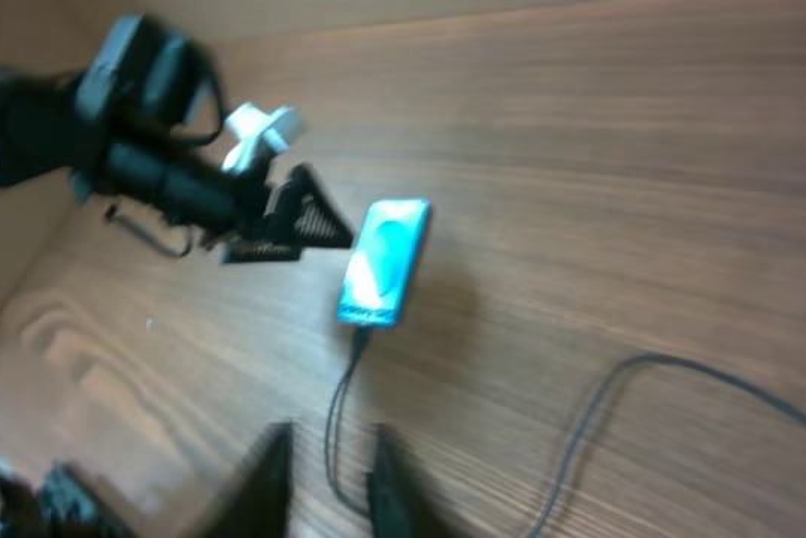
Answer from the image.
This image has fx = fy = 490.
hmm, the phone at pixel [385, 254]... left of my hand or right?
Right.

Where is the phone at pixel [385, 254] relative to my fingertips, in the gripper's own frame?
Right: 5.3 cm, down: 12.8 cm, forward: 39.8 cm.

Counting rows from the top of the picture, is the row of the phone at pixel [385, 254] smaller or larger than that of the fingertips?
Smaller.

